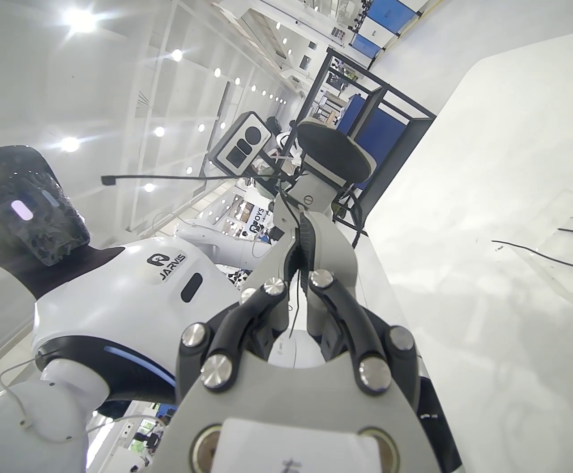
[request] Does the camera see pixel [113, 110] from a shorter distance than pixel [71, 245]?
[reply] no
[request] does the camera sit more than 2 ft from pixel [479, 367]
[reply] no
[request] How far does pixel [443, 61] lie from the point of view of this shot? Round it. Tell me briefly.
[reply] Pixel [443, 61] sits about 7 ft away.
